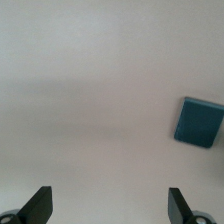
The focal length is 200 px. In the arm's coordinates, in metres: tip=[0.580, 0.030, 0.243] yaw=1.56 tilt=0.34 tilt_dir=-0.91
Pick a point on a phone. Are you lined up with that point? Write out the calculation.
Phone: pixel (200, 122)
Going straight down, the gripper lands at: (151, 112)
Error right in the picture ~ 0.091 m
Error up in the picture ~ -0.011 m
Picture right, in the arm's axes = (cos(yaw), sin(yaw)) = (cos(1.56), sin(1.56)) = (0.011, 1.000)
Picture up, in the arm's axes = (-sin(yaw), cos(yaw)) = (-1.000, 0.011)
Move = error right * picture right + error up * picture up = 0.091 * (0.011, 1.000) + (-0.011) * (-1.000, 0.011) = (0.012, 0.091) m
Target = tip + move = (0.580, 0.030) + (0.012, 0.091) = (0.592, 0.121) m
Distance to move = sqrt(0.012**2 + 0.091**2) = 0.092 m
Lined up (within 0.02 m)? 0.092 >= 0.02, so no
